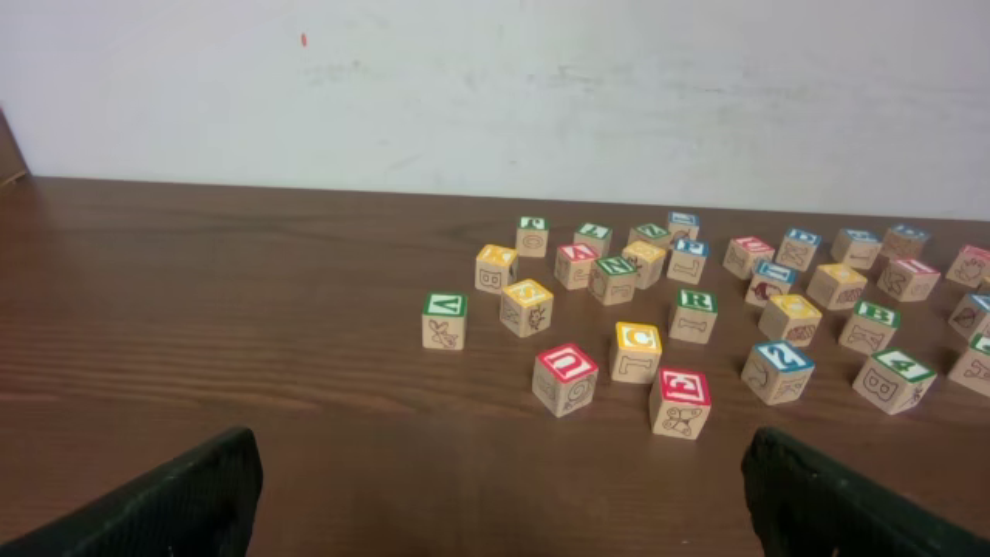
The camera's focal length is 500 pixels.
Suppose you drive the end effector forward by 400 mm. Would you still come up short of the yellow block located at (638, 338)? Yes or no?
no
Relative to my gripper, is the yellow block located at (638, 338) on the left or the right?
Right!
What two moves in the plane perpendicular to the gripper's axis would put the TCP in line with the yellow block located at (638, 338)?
Right: 97 mm, then down: 118 mm
